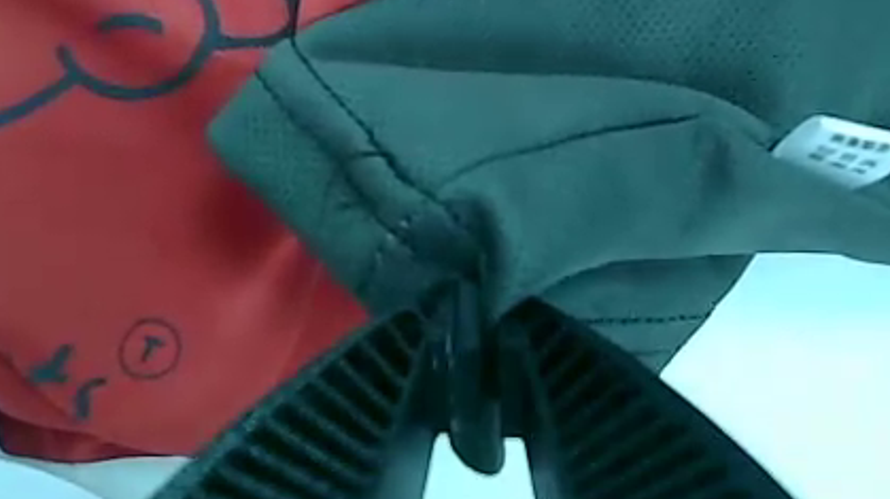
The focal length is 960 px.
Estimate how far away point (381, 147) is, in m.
0.14
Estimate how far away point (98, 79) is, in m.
0.16
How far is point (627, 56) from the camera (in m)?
0.15
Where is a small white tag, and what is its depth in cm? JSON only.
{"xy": [844, 147], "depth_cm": 16.0}
